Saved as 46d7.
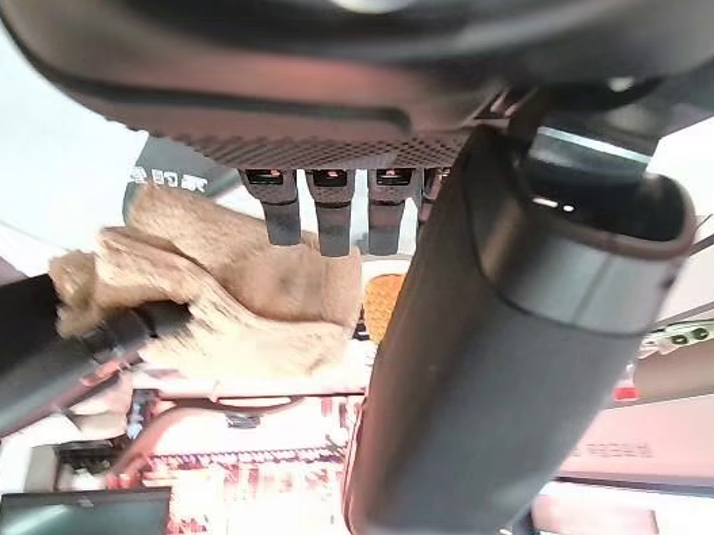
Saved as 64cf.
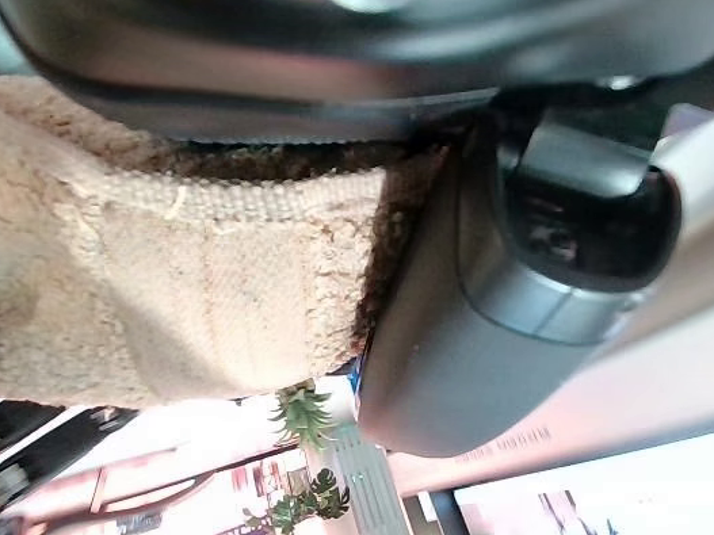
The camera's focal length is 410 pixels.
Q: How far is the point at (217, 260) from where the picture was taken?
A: About 0.067 m
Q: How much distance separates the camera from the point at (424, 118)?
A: About 0.058 m
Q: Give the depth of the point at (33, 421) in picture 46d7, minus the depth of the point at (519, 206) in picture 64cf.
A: 0.184 m
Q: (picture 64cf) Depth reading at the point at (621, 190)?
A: About 0.056 m
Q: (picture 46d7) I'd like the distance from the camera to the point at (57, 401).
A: About 0.242 m
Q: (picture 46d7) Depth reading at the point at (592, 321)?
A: About 0.054 m
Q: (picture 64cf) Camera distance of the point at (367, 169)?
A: About 0.065 m
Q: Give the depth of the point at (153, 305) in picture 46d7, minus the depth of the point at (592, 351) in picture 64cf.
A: 0.190 m
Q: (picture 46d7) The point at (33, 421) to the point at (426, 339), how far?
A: About 0.270 m
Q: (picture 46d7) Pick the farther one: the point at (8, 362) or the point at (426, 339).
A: The point at (8, 362)
